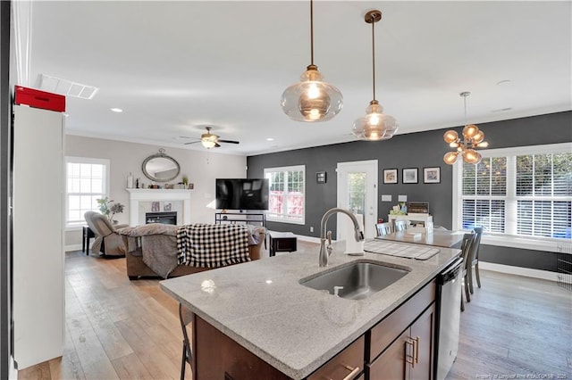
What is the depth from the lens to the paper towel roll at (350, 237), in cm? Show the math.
Edge pixels: (354, 213), (354, 255)
Real size parallel to the image plane ≈ 29.2 cm
Size in the image = 255 − 213 = 42 px
Focal length ≈ 280 px
Depth = focal length × real size / size in the image = 280 × 29.2 / 42 = 194.7 cm
